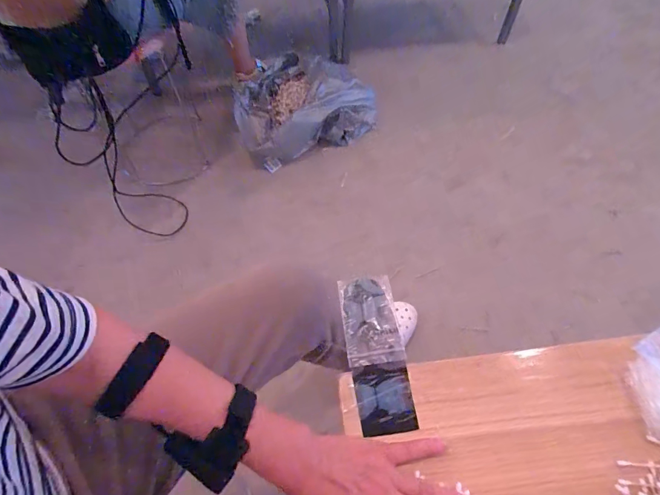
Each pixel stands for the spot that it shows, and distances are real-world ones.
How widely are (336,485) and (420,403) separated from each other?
0.123m

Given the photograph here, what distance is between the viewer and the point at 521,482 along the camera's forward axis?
14.17 inches

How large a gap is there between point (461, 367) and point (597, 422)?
0.480 feet

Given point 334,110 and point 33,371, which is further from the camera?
point 334,110

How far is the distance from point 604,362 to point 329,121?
3.429 ft

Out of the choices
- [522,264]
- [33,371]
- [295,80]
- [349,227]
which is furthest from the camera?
[295,80]

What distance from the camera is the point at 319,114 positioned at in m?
1.222

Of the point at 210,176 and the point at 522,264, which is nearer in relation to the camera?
the point at 522,264

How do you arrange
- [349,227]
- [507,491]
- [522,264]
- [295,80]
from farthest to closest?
[295,80]
[349,227]
[522,264]
[507,491]

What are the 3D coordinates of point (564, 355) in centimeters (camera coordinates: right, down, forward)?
(27.1, 12.5, 42.2)

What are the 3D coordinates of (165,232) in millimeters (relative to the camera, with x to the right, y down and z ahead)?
(-518, -47, 1151)

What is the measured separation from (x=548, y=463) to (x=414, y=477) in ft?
0.459

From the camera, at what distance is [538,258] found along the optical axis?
1060 mm

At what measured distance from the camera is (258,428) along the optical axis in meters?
0.327

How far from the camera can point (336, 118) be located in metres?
1.251

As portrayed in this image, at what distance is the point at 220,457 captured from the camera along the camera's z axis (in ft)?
1.050

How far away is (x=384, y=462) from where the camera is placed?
0.353m

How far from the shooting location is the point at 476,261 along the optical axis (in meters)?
1.039

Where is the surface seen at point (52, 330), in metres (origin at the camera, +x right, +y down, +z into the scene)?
(-0.188, 0.057, 0.248)

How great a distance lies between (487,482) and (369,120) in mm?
1175

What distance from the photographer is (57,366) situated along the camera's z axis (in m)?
0.264

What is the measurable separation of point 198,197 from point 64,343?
3.570ft

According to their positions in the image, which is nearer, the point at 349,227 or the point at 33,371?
the point at 33,371
